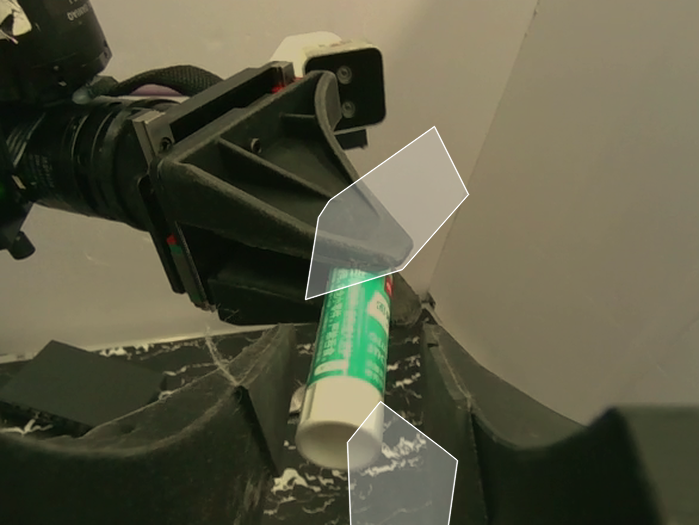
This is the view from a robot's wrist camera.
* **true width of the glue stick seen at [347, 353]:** 1.8 centimeters.
